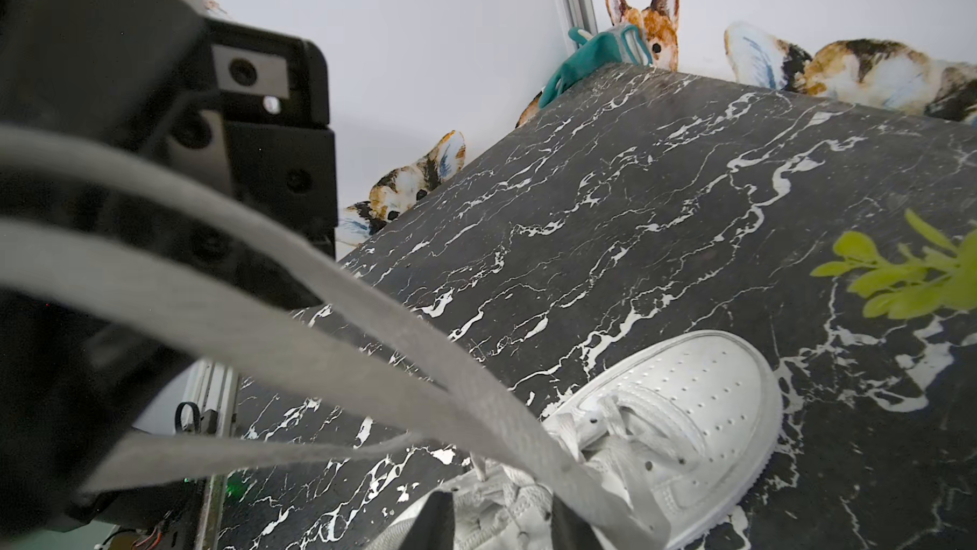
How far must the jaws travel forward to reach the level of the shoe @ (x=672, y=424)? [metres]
Close to 0.071 m.
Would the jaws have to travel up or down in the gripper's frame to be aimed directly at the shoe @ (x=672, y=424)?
Go down.
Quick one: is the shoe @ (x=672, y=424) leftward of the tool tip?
no
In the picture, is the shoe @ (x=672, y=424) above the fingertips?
Yes.
